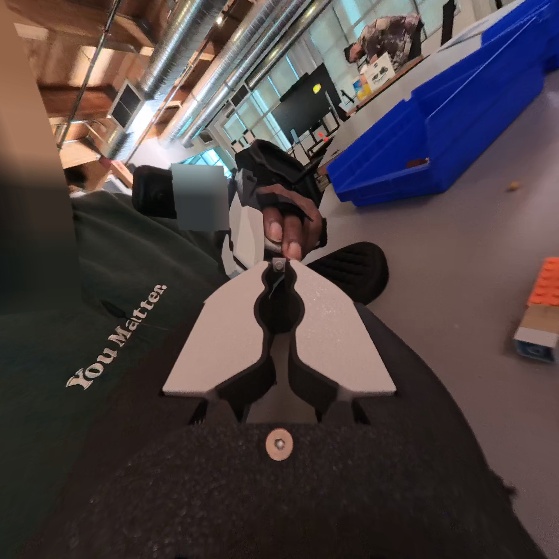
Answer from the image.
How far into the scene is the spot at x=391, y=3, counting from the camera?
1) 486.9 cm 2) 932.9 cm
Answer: 1
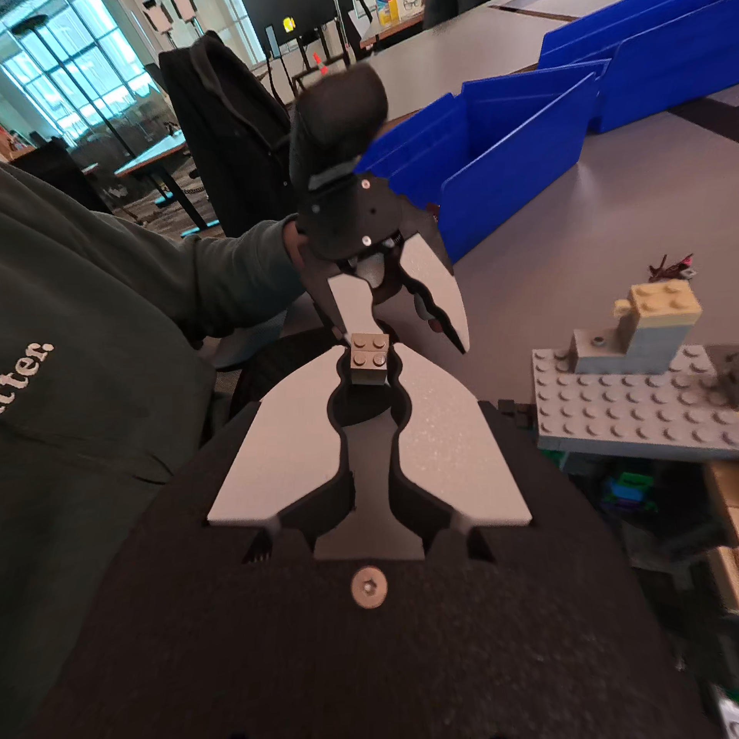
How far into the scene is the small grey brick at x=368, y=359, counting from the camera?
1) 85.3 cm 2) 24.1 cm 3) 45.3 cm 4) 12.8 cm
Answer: 4
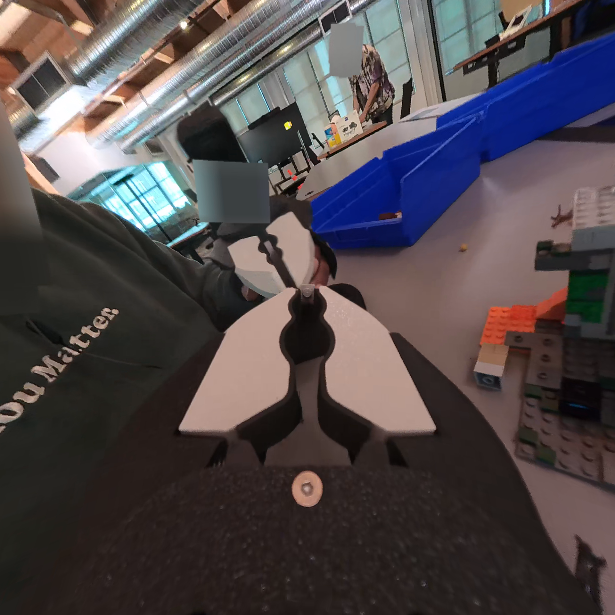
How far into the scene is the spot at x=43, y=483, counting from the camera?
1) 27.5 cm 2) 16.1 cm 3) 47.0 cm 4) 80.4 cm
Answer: 2
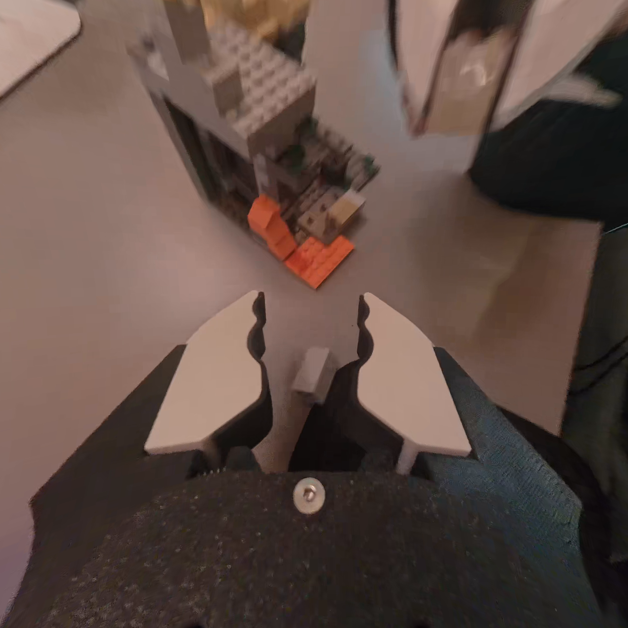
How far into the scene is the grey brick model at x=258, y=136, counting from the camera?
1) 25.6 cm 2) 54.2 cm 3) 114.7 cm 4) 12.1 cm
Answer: 4
